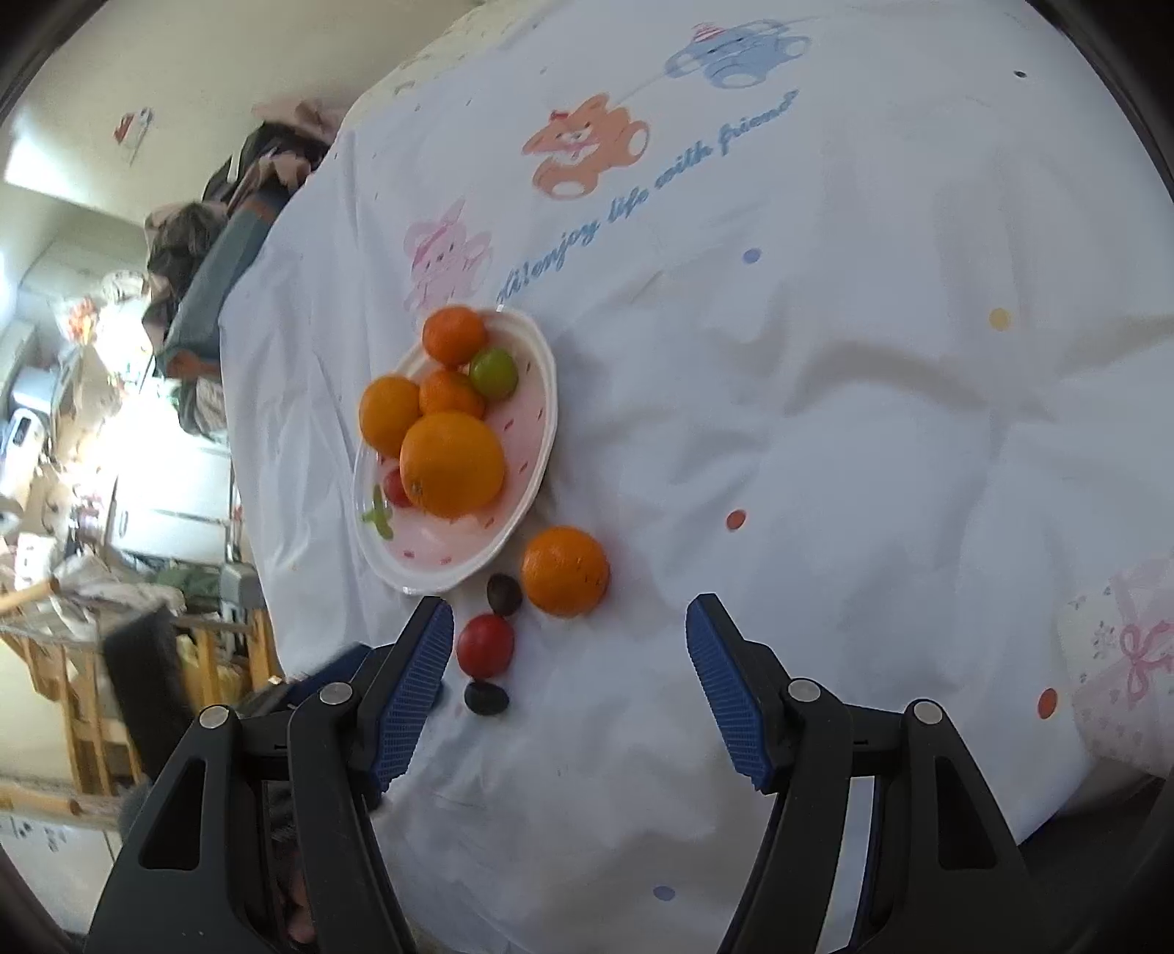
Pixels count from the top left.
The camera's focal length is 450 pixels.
(1) Ignore everything else; how wide is the green fruit near <491, 372> in meters? Number only.
Solution: 0.029
(2) Ignore everything else; how wide is the orange near <564, 561> in meters? Number only.
Solution: 0.040
(3) What is the true 3D distance from the green fruit near <491, 372> to the orange near <564, 561> in meters? Number only.
Solution: 0.136
